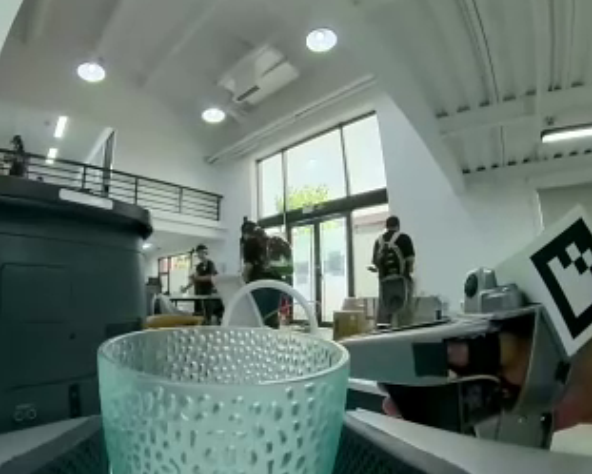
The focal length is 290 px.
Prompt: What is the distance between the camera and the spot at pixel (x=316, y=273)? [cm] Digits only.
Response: 611.8

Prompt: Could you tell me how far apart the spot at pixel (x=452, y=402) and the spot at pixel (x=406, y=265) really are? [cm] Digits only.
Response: 361.9

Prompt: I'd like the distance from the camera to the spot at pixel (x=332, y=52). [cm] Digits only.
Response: 528.3

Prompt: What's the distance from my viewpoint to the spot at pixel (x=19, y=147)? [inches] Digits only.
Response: 160.2

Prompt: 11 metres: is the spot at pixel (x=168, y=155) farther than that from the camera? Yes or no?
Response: no

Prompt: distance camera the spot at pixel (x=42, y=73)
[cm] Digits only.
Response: 368.9

